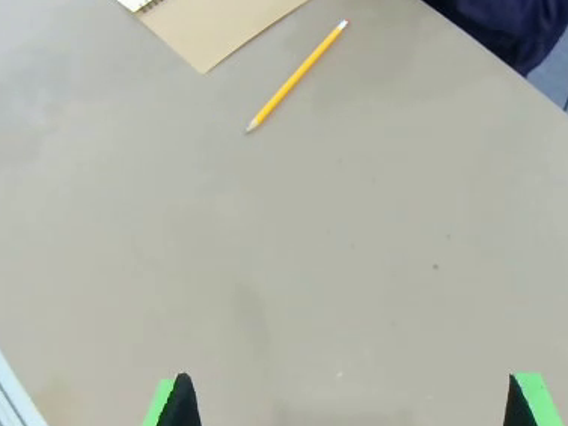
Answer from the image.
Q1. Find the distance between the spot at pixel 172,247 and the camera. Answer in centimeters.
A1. The depth is 50.5 cm.

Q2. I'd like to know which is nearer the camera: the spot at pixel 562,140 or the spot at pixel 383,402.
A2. The spot at pixel 383,402 is in front.

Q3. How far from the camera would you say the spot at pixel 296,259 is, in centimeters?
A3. 49.0 cm from the camera.

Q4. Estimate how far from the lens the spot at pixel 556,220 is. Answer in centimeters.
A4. Looks like 48.5 cm.

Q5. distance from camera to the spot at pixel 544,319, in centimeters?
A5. Its depth is about 44.7 cm.

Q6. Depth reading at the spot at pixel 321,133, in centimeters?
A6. 54.2 cm or so.

